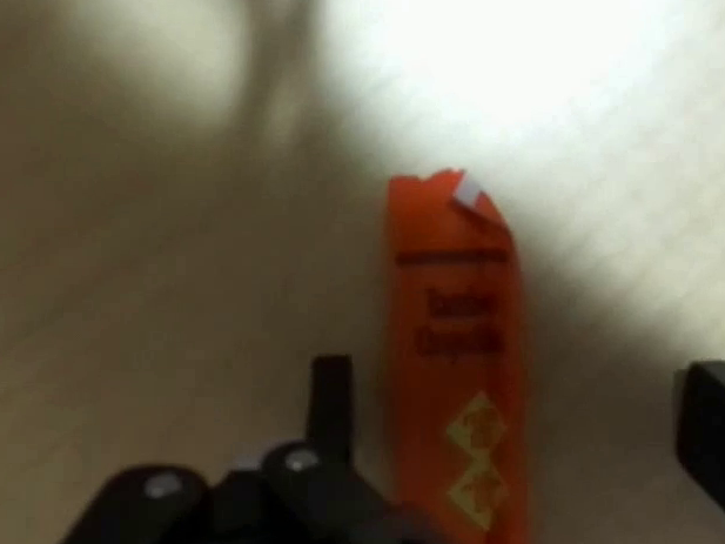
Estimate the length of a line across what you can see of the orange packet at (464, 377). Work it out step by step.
Actual span ~ 2.6 cm
Endpoints: (389, 380), (524, 376)
Apparent span = sqrt((524 - 389)**2 + (380 - 376)**2) = 135 px
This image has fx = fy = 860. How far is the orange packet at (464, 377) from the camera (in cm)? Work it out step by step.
Distance from the camera = focal length * actual span / apparent span = 860 * 2.6 / 135 = 16.6 cm
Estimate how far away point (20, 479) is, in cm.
17.6
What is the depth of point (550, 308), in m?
0.167
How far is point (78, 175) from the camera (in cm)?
16.9
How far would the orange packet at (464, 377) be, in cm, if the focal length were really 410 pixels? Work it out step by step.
Distance from the camera = focal length * actual span / apparent span = 410 * 2.6 / 135 = 7.9 cm
